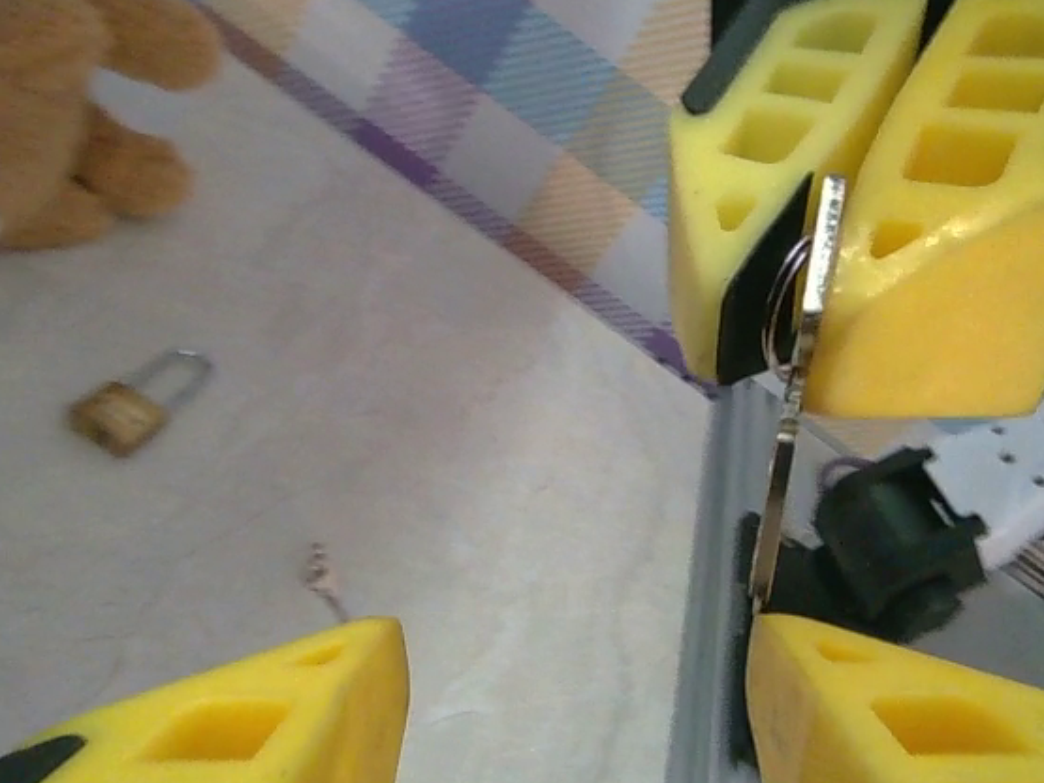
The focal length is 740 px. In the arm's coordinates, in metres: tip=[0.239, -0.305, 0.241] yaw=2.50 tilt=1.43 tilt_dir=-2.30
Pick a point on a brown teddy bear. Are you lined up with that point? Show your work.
Brown teddy bear: pixel (64, 168)
Spot straight below the gripper: below the image
Offset right in the image: about -0.187 m
Offset up in the image: about 0.286 m
Image right, in the arm's axes = (cos(yaw), sin(yaw)) = (cos(2.50), sin(2.50)) = (-0.801, 0.598)
Image up, in the arm's axes = (-sin(yaw), cos(yaw)) = (-0.598, -0.801)
Move = offset right * image right + offset up * image up = -0.187 * (-0.801, 0.598) + 0.286 * (-0.598, -0.801) = (-0.021, -0.341) m
New position = tip + move = (0.239, -0.305) + (-0.021, -0.341) = (0.218, -0.646) m
Length of the move = sqrt((-0.021)^2 + (-0.341)^2) = 0.342 m
Lined up (within 0.02 m)? 0.342 >= 0.02, so no
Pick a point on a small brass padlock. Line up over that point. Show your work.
Small brass padlock: pixel (115, 416)
Spot straight below the gripper: below the image
Offset right in the image: about -0.110 m
Offset up in the image: about 0.192 m
Image right, in the arm's axes = (cos(yaw), sin(yaw)) = (cos(2.50), sin(2.50)) = (-0.801, 0.598)
Image up, in the arm's axes = (-sin(yaw), cos(yaw)) = (-0.598, -0.801)
Move = offset right * image right + offset up * image up = -0.110 * (-0.801, 0.598) + 0.192 * (-0.598, -0.801) = (-0.027, -0.220) m
New position = tip + move = (0.239, -0.305) + (-0.027, -0.220) = (0.212, -0.525) m
Length of the move = sqrt((-0.027)^2 + (-0.220)^2) = 0.222 m
Lined up already (within 0.02 m)? 0.222 >= 0.02, so no
